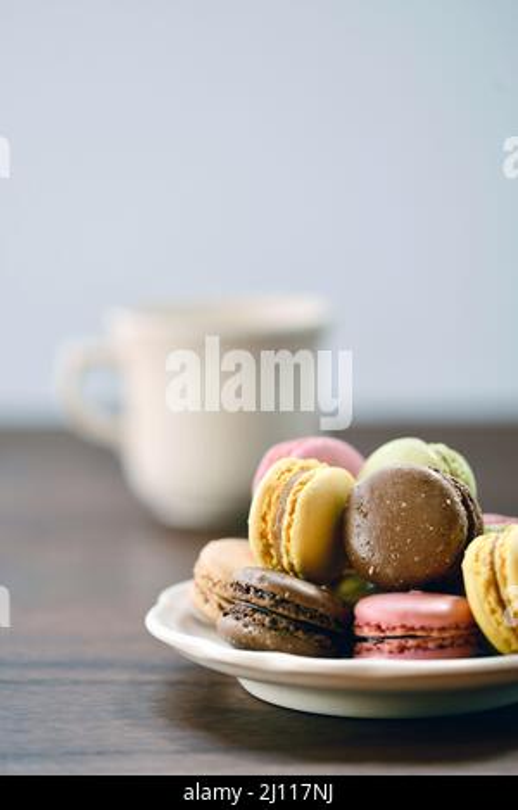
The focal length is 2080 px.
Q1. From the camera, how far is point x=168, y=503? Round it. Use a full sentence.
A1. The depth of point x=168, y=503 is 109 centimeters.

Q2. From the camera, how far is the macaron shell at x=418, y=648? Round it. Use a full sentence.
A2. The depth of the macaron shell at x=418, y=648 is 70 centimeters.

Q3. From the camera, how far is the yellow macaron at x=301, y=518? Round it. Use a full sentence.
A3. The depth of the yellow macaron at x=301, y=518 is 72 centimeters.

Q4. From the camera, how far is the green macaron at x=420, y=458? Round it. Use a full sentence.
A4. The depth of the green macaron at x=420, y=458 is 77 centimeters.

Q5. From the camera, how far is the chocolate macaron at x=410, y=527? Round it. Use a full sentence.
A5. The depth of the chocolate macaron at x=410, y=527 is 71 centimeters.

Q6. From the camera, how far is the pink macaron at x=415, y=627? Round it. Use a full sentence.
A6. The depth of the pink macaron at x=415, y=627 is 70 centimeters.

